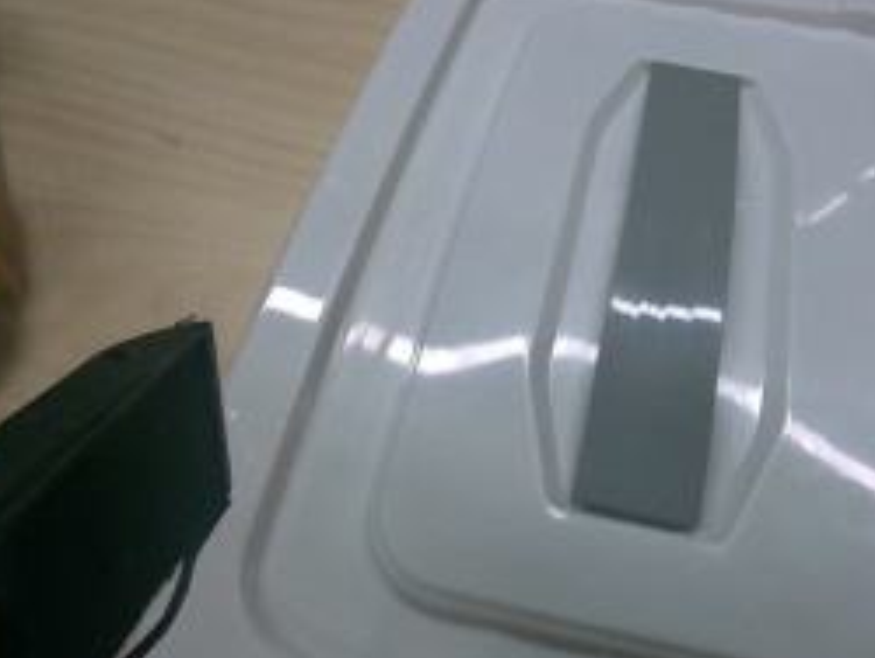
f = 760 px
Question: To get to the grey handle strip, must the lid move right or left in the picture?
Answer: right

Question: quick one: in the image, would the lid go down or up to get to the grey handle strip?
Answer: down

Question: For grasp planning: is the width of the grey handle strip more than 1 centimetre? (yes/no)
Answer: yes

